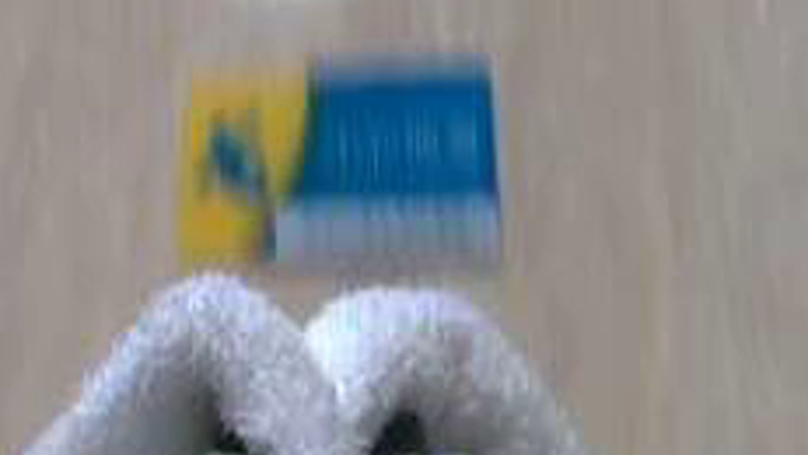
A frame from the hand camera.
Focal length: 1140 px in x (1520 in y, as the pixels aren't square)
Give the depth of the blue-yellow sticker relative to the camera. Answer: From the lens, the blue-yellow sticker is about 366 mm away.
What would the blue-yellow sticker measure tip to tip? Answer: A ruler laid along the blue-yellow sticker would read about 101 mm.
